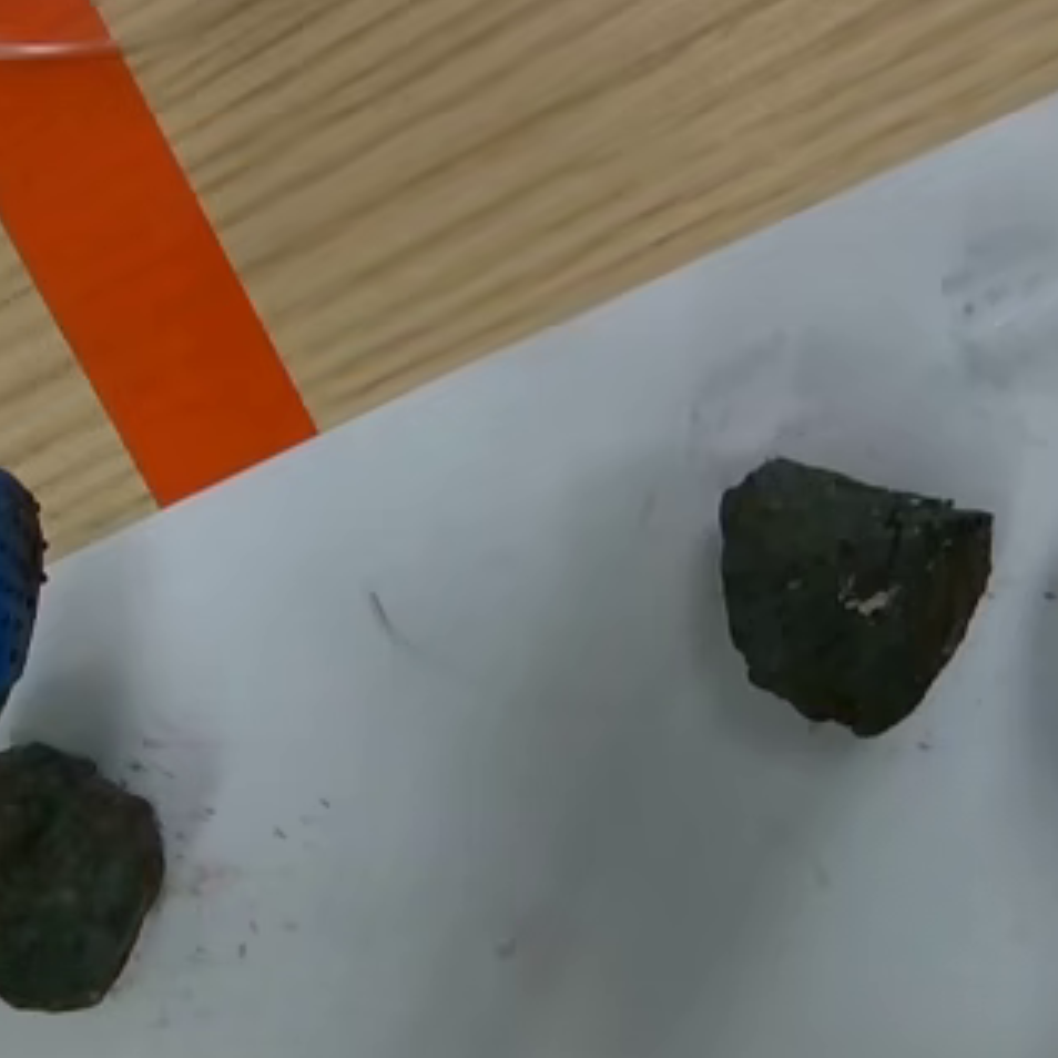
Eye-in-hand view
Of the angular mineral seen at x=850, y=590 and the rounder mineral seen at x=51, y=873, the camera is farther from the rounder mineral.
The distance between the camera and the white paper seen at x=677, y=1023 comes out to 15.1 centimetres.
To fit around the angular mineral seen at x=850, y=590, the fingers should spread 2.3 centimetres.
